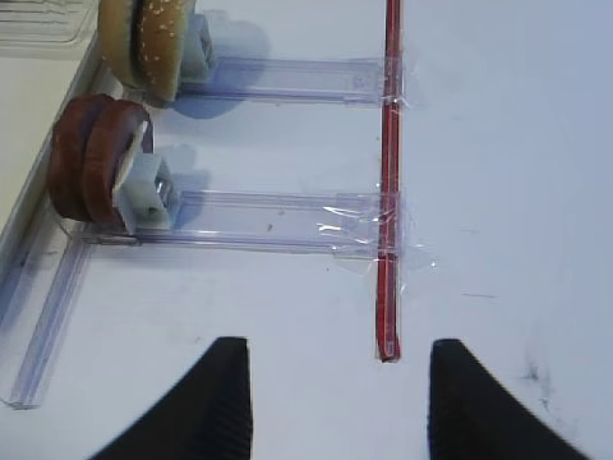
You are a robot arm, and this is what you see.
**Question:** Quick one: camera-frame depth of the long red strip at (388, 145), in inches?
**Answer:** About 14.8 in.

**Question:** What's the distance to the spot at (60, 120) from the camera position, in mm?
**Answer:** About 312 mm.

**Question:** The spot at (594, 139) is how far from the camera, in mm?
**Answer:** About 368 mm.

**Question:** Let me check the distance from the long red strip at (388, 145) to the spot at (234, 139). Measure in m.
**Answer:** About 0.095 m.

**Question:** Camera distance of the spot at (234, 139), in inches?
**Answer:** About 15.1 in.

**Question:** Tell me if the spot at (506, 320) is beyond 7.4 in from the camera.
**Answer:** Yes.

